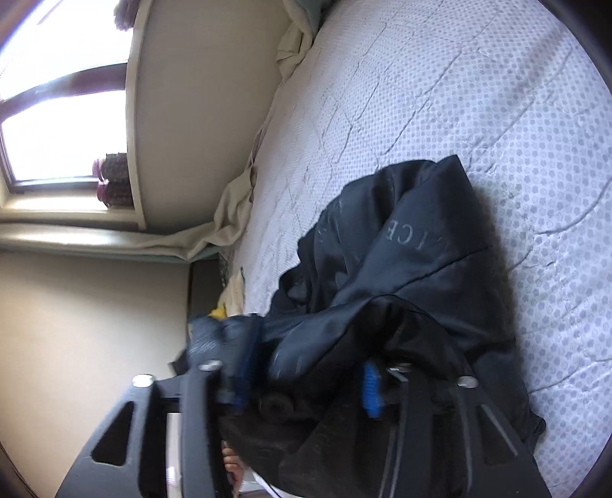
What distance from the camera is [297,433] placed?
0.08 metres

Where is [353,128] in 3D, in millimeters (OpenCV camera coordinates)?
(62, -163, 249)

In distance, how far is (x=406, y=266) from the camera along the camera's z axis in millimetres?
113

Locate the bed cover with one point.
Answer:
(478, 84)

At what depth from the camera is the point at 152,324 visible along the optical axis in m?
1.06

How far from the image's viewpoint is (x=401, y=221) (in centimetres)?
11.9

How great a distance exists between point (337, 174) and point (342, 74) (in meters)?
0.17

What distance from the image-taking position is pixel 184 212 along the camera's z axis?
3.379 ft

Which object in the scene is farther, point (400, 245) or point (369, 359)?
point (400, 245)

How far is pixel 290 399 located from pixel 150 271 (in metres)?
1.43

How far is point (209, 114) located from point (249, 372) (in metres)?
0.88

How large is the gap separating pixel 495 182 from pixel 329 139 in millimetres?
263

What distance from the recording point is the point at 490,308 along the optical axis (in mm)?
88

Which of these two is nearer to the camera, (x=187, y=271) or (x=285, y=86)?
(x=285, y=86)

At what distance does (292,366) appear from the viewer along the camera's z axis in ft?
0.26

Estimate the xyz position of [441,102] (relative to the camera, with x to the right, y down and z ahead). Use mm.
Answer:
(107, -122, 126)

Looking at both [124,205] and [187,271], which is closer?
[124,205]

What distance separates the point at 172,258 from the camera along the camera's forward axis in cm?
105.0
